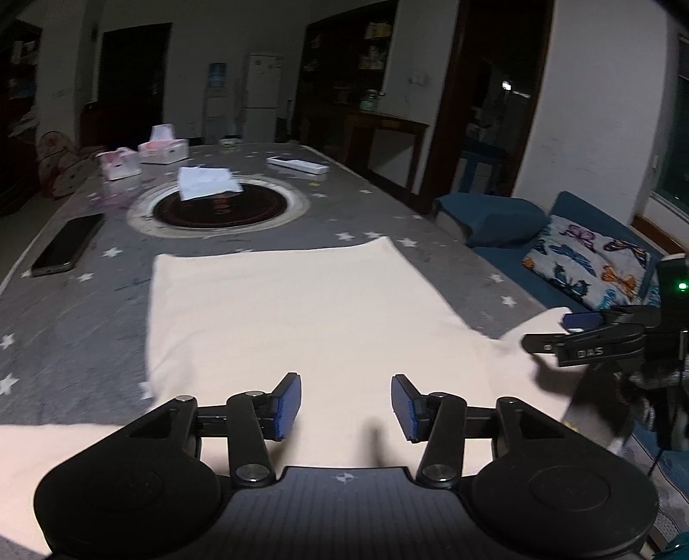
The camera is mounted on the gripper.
(1) Ranking the cream garment located at (280, 310) and the spot at (536, 292) by distance from the camera, which comes out farther?
Solution: spot at (536, 292)
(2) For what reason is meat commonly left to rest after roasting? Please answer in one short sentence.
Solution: Resting helps the meat retain its juices when it is carved.
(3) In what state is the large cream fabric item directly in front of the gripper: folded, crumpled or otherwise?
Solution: Spread out flat
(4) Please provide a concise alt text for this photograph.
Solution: A cream garment lies on a grey, star-patterned table in front of a black gripper, with a blue sofa to the right.
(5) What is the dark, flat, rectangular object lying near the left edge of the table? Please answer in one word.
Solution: Phone
